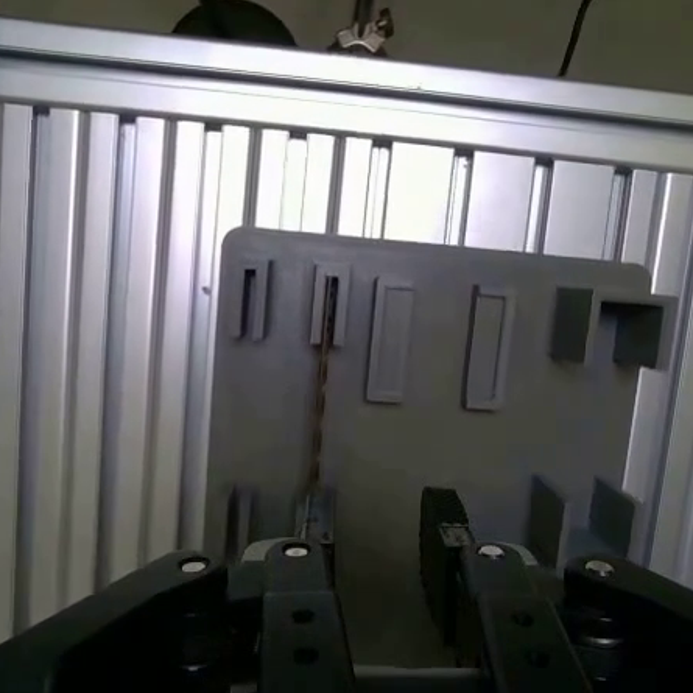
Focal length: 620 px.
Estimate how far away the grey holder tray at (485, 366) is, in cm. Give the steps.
Physical size ≈ 20.5 cm
Opposite edges: (211, 437), (622, 473)
Size in the image = √((622 − 211)² + (473 − 437)²) = 413 px
Distance = focal length × physical size / size in the image = 620 × 20.5 / 413 = 30.8 cm
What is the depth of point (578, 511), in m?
0.308
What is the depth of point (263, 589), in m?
0.102
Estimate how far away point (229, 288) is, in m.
0.282
